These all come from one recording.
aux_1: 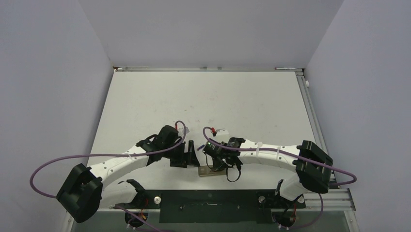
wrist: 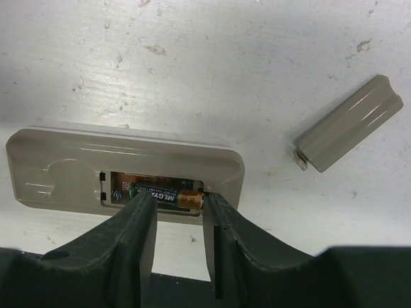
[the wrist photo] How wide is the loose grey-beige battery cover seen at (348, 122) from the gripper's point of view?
Around 2.3 centimeters.
